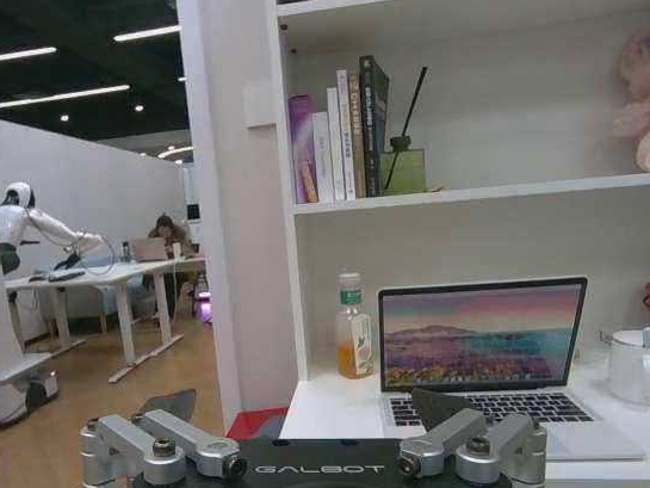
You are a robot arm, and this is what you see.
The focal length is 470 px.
- the bottle near 348,328 longest visible dimension: 206 millimetres.
- the bottle near 348,328 est. width: 67 millimetres.
- the bottle near 348,328 or the laptop near 481,338 farther away: The bottle.
- distance the bottle near 348,328 to the laptop near 481,338: 248 millimetres.
